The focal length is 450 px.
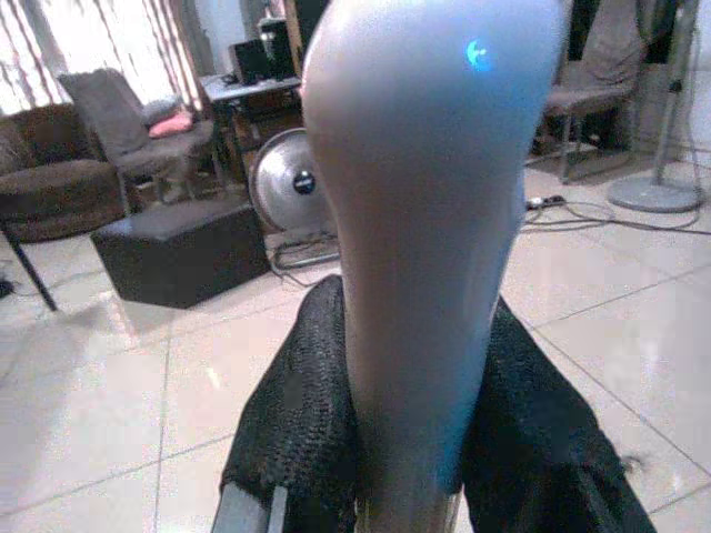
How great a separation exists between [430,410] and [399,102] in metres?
0.039

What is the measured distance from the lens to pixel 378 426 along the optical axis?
63 millimetres

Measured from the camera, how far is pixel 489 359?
0.068 metres

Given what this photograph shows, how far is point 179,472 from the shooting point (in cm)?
97.5

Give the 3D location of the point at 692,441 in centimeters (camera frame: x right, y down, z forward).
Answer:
(66.9, 35.1, 90.7)

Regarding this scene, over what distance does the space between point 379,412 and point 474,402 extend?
14 mm

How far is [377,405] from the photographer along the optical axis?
6.1cm

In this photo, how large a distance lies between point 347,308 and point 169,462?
3.671 feet

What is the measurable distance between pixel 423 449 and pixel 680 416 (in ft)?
3.783

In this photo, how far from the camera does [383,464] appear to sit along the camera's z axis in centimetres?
6.6

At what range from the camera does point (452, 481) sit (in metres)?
0.071

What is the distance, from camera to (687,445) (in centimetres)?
90.1

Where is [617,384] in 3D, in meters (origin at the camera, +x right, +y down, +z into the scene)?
(0.595, 0.273, 1.041)

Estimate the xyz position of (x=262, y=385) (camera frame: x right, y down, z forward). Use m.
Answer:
(-0.017, 0.021, 0.078)

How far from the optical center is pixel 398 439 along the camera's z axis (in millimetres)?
63

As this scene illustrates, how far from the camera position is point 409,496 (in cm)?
6.8
